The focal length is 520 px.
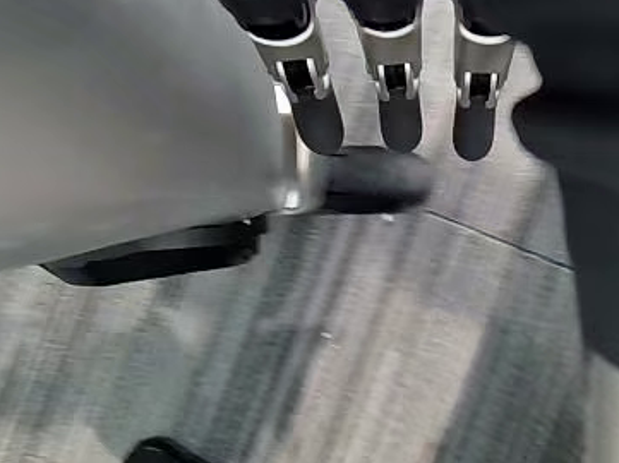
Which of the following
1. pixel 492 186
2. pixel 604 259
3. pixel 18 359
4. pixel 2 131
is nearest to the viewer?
pixel 604 259

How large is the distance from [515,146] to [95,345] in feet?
1.580

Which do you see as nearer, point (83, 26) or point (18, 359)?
point (83, 26)

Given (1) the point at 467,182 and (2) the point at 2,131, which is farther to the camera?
(1) the point at 467,182

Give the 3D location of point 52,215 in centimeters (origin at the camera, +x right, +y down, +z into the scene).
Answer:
(-7.9, -0.6, 18.4)

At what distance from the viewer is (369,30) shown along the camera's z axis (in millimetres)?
146

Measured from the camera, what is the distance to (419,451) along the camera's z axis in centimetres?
54.2

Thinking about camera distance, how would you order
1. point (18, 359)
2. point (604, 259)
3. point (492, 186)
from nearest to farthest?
point (604, 259), point (492, 186), point (18, 359)

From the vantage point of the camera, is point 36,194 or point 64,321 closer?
point 36,194

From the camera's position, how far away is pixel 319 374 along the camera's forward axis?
560 mm

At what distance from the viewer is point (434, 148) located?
53.1cm

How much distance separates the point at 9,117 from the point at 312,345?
43.5 centimetres

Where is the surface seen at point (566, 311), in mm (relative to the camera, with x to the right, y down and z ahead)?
(269, 85, 508)

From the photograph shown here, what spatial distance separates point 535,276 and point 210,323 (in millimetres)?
345

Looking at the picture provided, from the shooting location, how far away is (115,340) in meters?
0.593

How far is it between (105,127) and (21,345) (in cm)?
49.9

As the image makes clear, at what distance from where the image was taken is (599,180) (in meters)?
0.054

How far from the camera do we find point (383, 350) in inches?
21.53

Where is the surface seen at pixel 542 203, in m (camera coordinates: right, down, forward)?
(0.244, -0.029, 0.509)

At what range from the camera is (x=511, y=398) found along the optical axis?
522 millimetres

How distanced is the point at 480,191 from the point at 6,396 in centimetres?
53.3

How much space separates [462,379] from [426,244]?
0.148 m

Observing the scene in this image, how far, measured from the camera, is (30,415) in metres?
0.612
